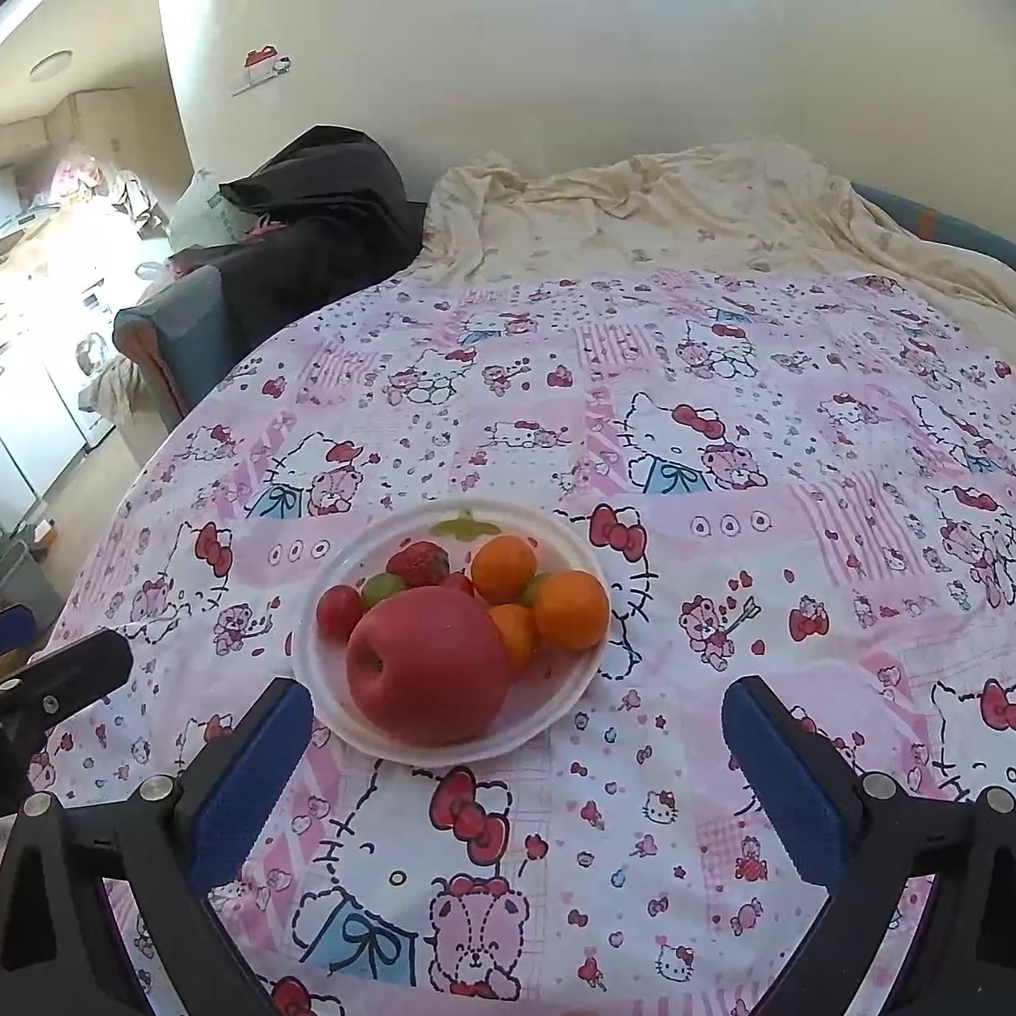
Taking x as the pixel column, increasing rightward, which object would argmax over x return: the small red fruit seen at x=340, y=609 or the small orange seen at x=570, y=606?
the small orange
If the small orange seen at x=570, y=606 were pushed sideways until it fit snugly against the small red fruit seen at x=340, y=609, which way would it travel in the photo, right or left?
left
